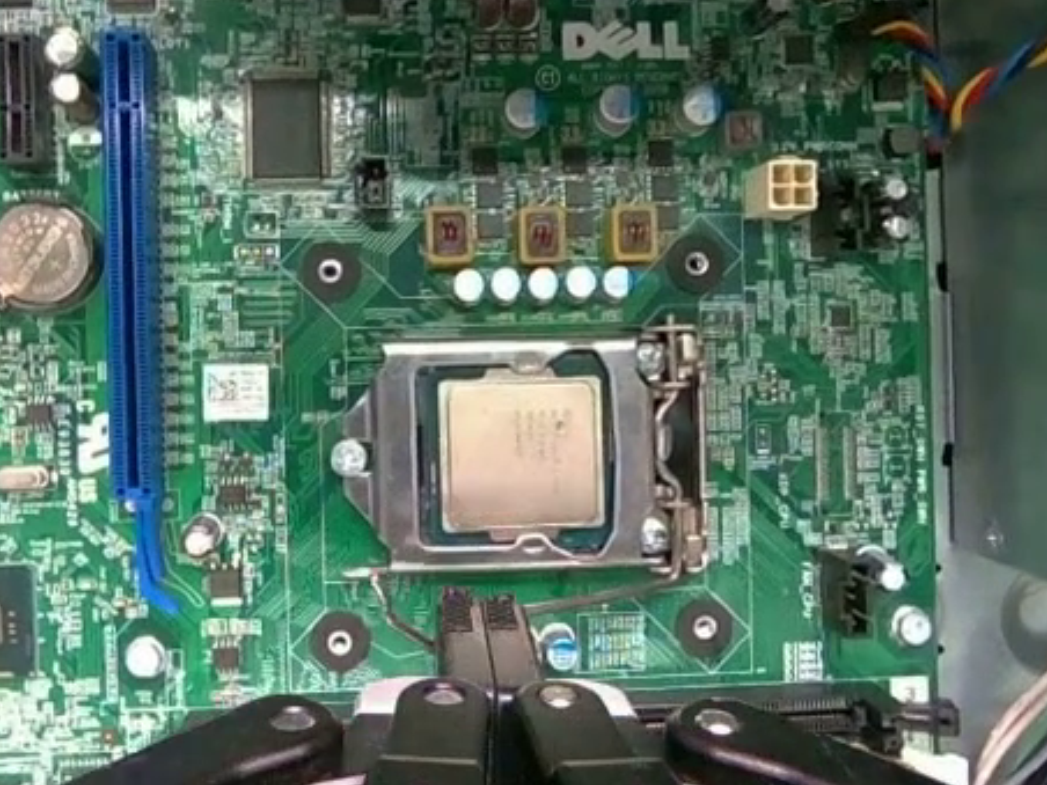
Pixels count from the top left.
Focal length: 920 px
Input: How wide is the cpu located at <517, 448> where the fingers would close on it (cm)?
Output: Maybe 3.2cm.
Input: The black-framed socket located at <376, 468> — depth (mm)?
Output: It's about 185mm away.
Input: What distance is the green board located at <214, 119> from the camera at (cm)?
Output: 18.6cm.
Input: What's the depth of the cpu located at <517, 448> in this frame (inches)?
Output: The camera is 7.2in from the cpu located at <517, 448>.
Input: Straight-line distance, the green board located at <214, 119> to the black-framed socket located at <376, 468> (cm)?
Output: Looks like 7.8cm.
